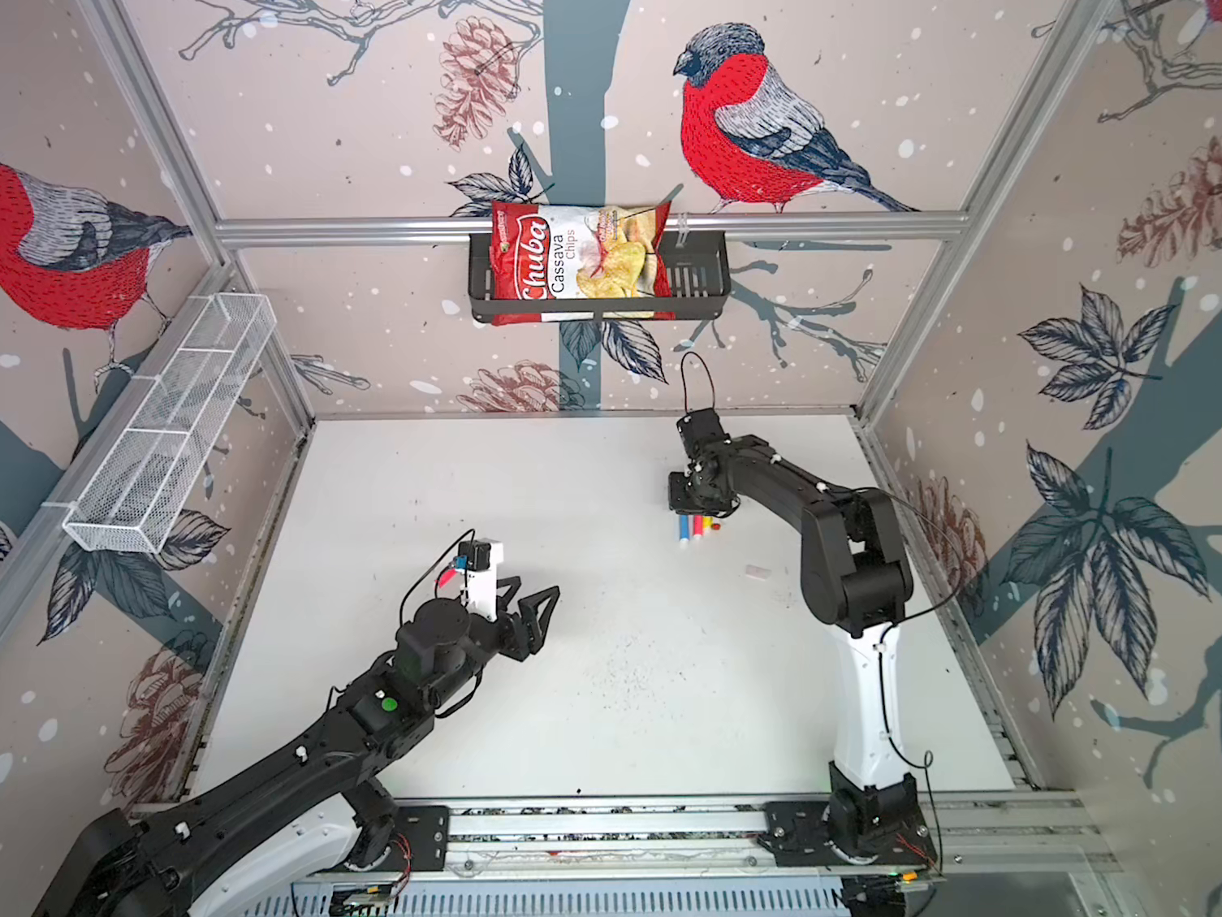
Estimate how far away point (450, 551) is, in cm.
56.2
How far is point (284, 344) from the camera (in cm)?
114.1
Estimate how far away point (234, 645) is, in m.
0.979
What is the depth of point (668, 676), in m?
0.882
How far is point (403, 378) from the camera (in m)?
1.207
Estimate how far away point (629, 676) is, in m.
0.884
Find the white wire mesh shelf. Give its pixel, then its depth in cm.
(191, 386), 84.7 cm
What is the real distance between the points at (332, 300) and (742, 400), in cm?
84.7
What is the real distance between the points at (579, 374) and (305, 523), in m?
0.598
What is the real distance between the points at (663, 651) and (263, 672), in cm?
60.9
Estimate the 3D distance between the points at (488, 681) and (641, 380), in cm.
66.8
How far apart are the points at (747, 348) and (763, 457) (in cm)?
49.5
